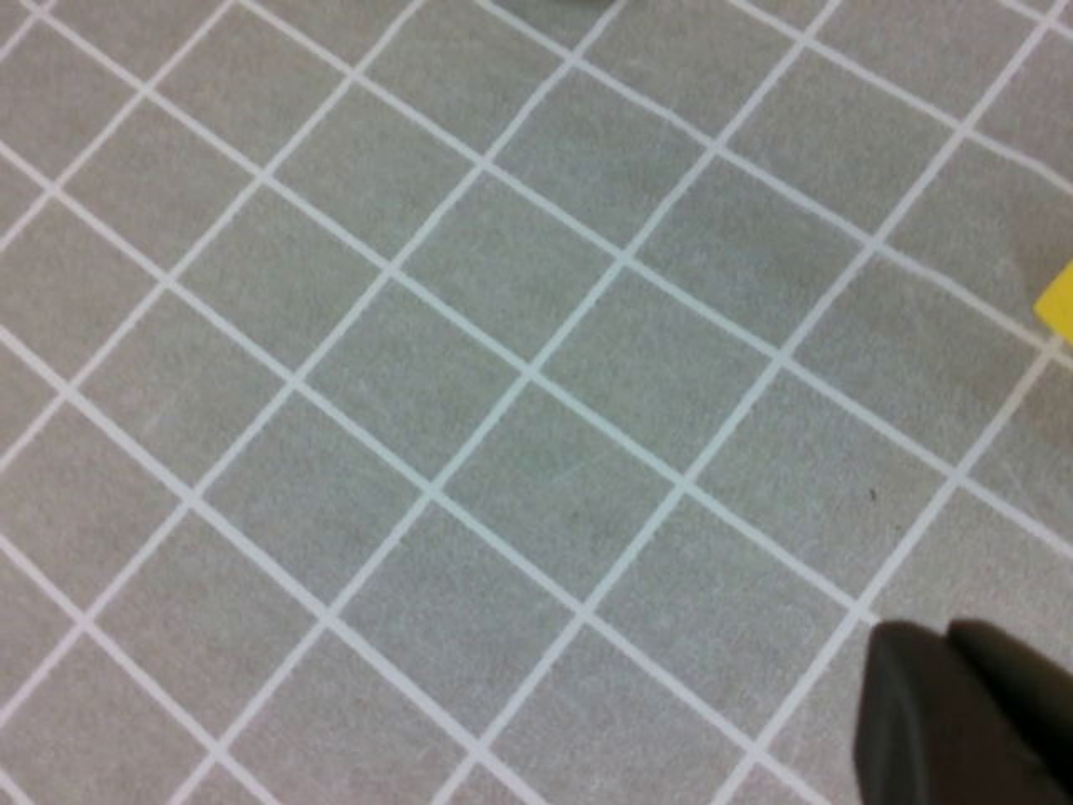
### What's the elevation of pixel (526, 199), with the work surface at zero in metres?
0.000 m

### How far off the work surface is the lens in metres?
0.241 m

